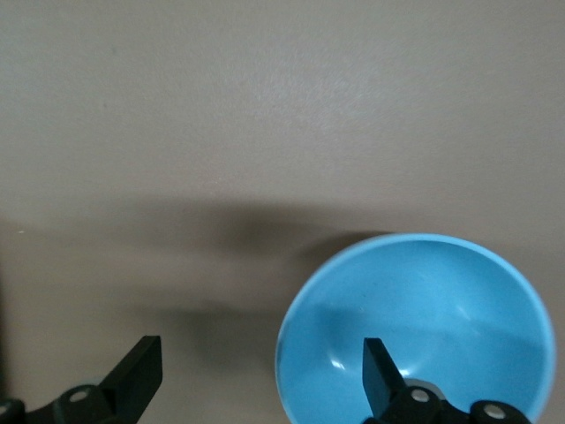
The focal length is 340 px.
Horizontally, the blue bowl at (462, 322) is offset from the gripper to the right.
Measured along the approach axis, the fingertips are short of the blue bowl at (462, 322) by 4 cm.
